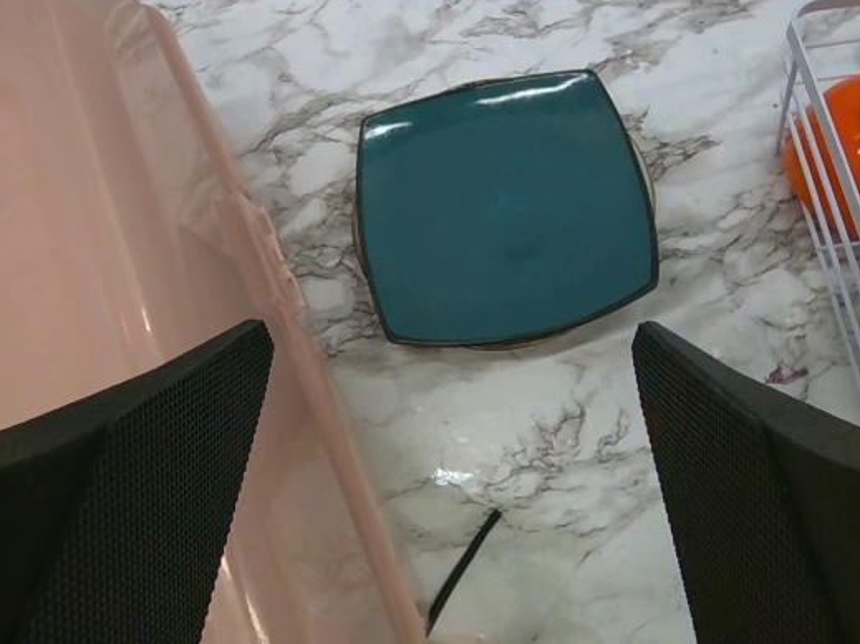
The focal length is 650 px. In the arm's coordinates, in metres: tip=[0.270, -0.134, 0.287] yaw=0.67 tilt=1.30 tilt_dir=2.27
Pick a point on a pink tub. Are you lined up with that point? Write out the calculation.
Pink tub: pixel (62, 214)
Where the gripper would land if it went straight down: (516, 468)
Offset right in the image ≈ -0.164 m
Offset up in the image ≈ 0.074 m
Image right, in the arm's axes = (cos(yaw), sin(yaw)) = (cos(0.67), sin(0.67)) = (0.784, 0.621)
Image up, in the arm's axes = (-sin(yaw), cos(yaw)) = (-0.621, 0.784)
Move = offset right * image right + offset up * image up = -0.164 * (0.784, 0.621) + 0.074 * (-0.621, 0.784) = (-0.175, -0.044) m
Goal = tip + move = (0.270, -0.134) + (-0.175, -0.044) = (0.095, -0.178) m
Length of the move = sqrt((-0.175)^2 + (-0.044)^2) = 0.180 m
Lined up (within 0.02 m)? 0.180 >= 0.02, so no
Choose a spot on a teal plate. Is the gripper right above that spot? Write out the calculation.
Teal plate: pixel (506, 204)
Where the gripper would land if it went straight down: (516, 468)
Offset right in the image ≈ -0.001 m
Offset up in the image ≈ 0.161 m
Image right, in the arm's axes = (cos(yaw), sin(yaw)) = (cos(0.67), sin(0.67)) = (0.784, 0.621)
Image up, in the arm's axes = (-sin(yaw), cos(yaw)) = (-0.621, 0.784)
Move = offset right * image right + offset up * image up = -0.001 * (0.784, 0.621) + 0.161 * (-0.621, 0.784) = (-0.101, 0.126) m
Goal = tip + move = (0.270, -0.134) + (-0.101, 0.126) = (0.169, -0.008) m
Length of the move = sqrt((-0.101)^2 + 0.126^2) = 0.161 m
Lined up (within 0.02 m)? 0.161 >= 0.02, so no
